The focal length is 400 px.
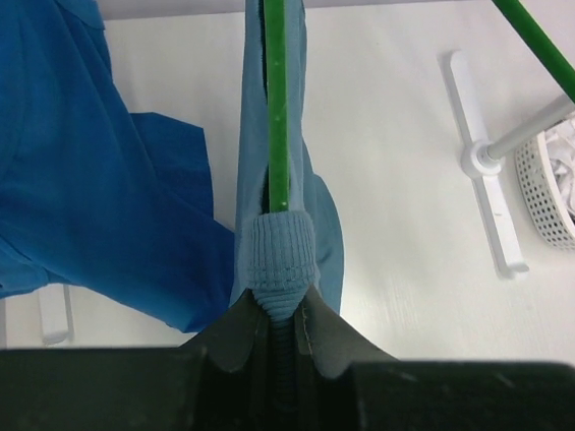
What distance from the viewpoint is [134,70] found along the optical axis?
59.7cm

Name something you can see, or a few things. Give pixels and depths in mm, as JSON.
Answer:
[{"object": "white basket", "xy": [560, 185], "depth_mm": 563}]

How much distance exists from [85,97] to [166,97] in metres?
0.276

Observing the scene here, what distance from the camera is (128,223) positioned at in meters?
0.372

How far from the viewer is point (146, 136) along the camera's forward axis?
1.816 ft

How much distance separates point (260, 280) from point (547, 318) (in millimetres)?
636

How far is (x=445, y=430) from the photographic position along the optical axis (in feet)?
0.097

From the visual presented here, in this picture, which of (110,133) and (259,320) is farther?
(110,133)

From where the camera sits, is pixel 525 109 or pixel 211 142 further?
pixel 525 109

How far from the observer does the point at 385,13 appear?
68.1 centimetres

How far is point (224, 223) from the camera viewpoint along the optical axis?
0.557m

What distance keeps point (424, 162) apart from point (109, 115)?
454 mm

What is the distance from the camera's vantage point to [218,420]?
0.041m

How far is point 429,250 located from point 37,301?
1.778ft

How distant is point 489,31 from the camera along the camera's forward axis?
0.699 metres

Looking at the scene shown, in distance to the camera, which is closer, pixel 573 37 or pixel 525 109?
pixel 525 109

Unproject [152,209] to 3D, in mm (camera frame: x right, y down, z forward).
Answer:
(-155, -6, 452)

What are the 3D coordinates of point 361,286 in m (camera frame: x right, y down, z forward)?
(0.104, 0.100, 0.560)
